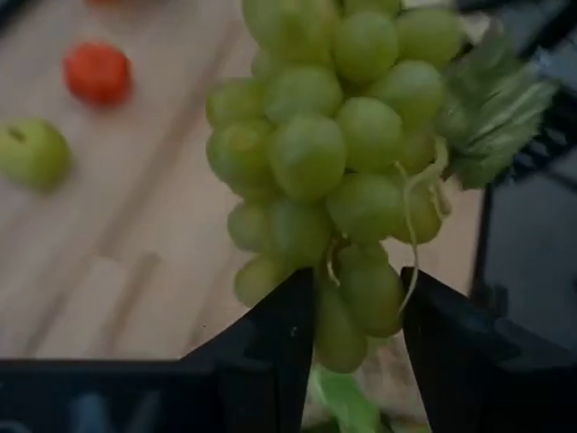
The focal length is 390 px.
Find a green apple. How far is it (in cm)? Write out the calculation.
Pixel: (28, 148)
Edge pixels: (17, 182), (47, 122)
Apparent span = √((47 - 17)² + (182 - 122)²) = 67 px
Real span ≈ 7.3 cm
Depth = focal length · real span / apparent span = 390 · 7.3 / 67 = 42.5 cm
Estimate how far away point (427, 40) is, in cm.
11.2
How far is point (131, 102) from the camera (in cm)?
52.9
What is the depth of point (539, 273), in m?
1.673
